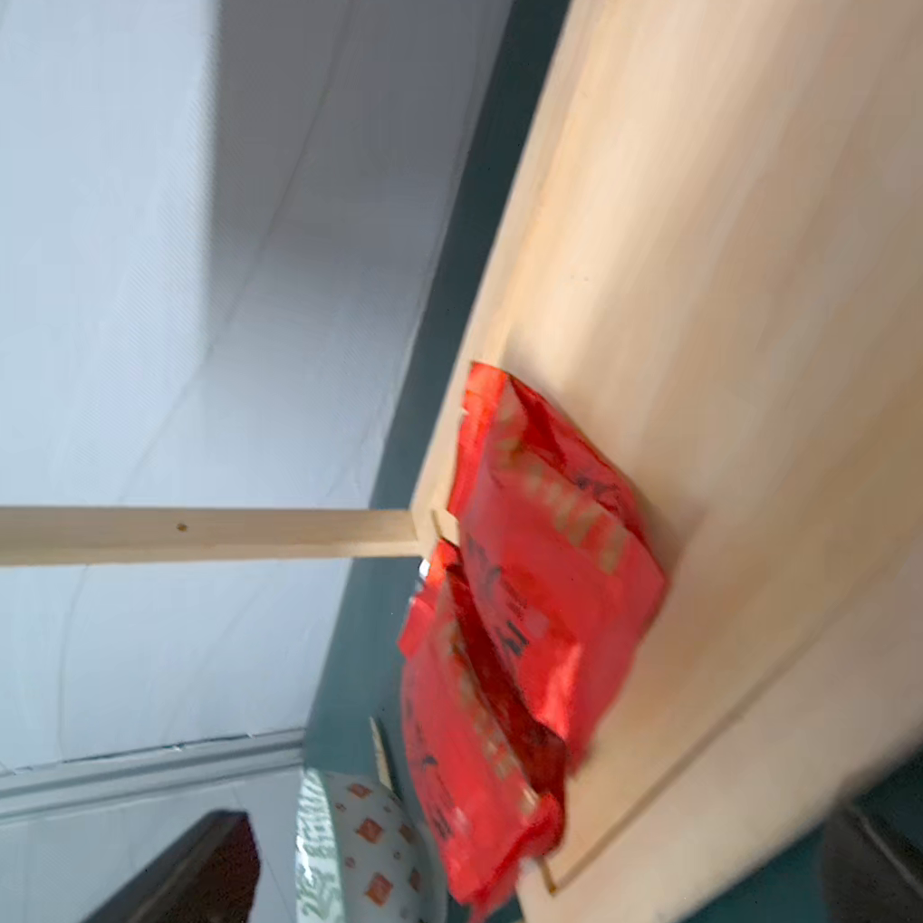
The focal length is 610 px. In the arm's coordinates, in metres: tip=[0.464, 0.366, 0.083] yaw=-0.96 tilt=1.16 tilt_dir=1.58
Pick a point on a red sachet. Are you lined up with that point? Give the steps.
Red sachet: pixel (569, 580)
Where the gripper would land if lowered straight down: (742, 799)
Gap right in the image ~ -0.034 m
Gap up in the image ~ 0.039 m
Image right, in the arm's axes = (cos(yaw), sin(yaw)) = (cos(-0.96), sin(-0.96)) = (0.574, -0.819)
Image up, in the arm's axes = (-sin(yaw), cos(yaw)) = (0.819, 0.574)
Move = gap right * image right + gap up * image up = -0.034 * (0.574, -0.819) + 0.039 * (0.819, 0.574) = (0.012, 0.050) m
Target = tip + move = (0.464, 0.366) + (0.012, 0.050) = (0.476, 0.416) m
Length of the move = sqrt(0.012**2 + 0.050**2) = 0.051 m
Lined up (within 0.02 m)? 0.051 >= 0.02, so no
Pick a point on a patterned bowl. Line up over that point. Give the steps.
Patterned bowl: pixel (370, 882)
Where the gripper would land if lowered straight down: (742, 799)
Gap right in the image ~ -0.175 m
Gap up in the image ~ -0.083 m
Image right, in the arm's axes = (cos(yaw), sin(yaw)) = (cos(-0.96), sin(-0.96)) = (0.574, -0.819)
Image up, in the arm's axes = (-sin(yaw), cos(yaw)) = (0.819, 0.574)
Move = gap right * image right + gap up * image up = -0.175 * (0.574, -0.819) + (-0.083) * (0.819, 0.574) = (-0.168, 0.096) m
Target = tip + move = (0.464, 0.366) + (-0.168, 0.096) = (0.296, 0.462) m
Length of the move = sqrt((-0.168)**2 + 0.096**2) = 0.193 m
Lined up before the move (within 0.02 m)? 0.193 >= 0.02, so no
